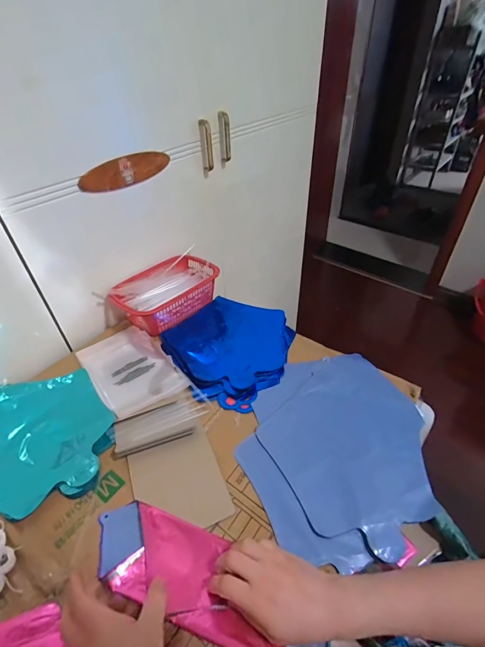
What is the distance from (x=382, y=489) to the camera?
0.444 meters

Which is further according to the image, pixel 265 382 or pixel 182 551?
pixel 265 382

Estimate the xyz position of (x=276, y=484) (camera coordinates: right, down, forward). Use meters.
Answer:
(0.045, 0.214, 0.440)

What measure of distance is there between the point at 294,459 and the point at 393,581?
0.166 m

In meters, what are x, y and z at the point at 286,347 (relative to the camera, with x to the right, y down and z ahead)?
(0.083, 0.047, 0.632)

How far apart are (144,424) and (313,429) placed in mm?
258

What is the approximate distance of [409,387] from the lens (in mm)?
555

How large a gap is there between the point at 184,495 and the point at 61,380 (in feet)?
1.026

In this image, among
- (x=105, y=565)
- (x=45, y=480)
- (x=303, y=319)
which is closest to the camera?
(x=105, y=565)

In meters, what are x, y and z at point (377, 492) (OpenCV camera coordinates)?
(0.180, 0.224, 0.440)

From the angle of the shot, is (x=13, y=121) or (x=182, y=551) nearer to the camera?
(x=182, y=551)

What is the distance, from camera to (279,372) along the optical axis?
57.9 centimetres

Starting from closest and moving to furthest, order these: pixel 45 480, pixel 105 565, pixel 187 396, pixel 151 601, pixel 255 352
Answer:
pixel 151 601, pixel 105 565, pixel 45 480, pixel 187 396, pixel 255 352

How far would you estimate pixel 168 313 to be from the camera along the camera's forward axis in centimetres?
65.7

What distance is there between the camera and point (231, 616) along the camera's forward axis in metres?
0.340

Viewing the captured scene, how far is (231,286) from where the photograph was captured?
1470 millimetres

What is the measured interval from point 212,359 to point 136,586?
334mm

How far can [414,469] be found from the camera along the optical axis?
46.0cm

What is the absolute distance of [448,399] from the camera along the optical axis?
5.555 ft

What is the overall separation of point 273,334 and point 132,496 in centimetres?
35.9

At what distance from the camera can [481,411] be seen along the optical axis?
5.133 feet

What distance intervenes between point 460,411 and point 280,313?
1434 mm

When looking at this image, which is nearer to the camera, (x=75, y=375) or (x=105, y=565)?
(x=105, y=565)
